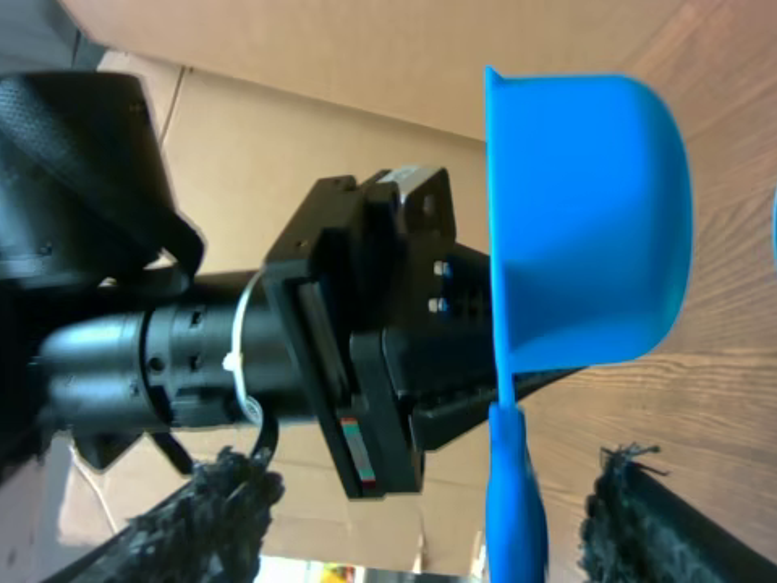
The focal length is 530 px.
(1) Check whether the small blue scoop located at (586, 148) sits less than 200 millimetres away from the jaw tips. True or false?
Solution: true
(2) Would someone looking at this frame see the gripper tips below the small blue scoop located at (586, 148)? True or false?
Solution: true
